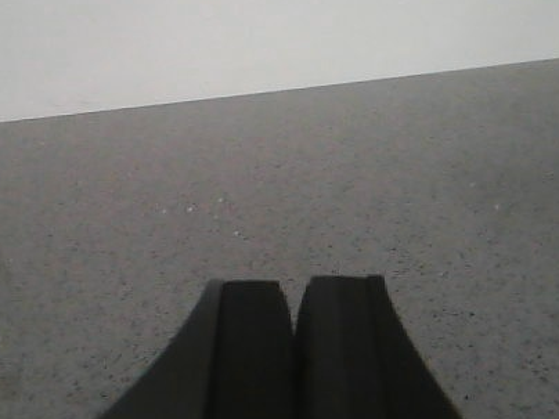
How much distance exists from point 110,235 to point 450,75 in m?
0.398

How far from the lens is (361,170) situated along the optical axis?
1.578 ft

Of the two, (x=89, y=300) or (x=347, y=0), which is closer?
(x=89, y=300)

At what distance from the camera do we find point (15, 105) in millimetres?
691

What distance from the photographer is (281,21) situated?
66.1cm

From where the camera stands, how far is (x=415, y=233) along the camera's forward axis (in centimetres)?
39.1

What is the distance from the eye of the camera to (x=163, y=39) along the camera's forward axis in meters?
0.666

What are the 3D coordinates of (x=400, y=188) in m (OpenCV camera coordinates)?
(0.079, -0.013, 0.447)

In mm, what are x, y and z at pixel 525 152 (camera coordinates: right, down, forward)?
(173, -40, 478)

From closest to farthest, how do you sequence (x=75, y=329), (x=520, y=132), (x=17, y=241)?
(x=75, y=329) < (x=17, y=241) < (x=520, y=132)

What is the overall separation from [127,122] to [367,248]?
1.116 ft

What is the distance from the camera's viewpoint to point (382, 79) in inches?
27.13

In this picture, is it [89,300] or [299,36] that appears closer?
[89,300]

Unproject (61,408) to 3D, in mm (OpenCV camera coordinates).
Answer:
(-89, 81, 290)

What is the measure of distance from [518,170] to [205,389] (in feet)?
1.337

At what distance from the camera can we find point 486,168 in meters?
0.463

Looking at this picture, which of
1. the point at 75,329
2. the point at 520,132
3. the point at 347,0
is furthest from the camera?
the point at 347,0

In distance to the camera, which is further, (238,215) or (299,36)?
(299,36)

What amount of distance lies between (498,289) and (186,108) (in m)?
0.414

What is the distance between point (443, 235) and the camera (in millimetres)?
384

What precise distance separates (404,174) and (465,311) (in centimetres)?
16.5

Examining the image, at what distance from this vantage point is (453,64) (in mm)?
686

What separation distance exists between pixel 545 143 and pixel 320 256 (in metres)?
0.217
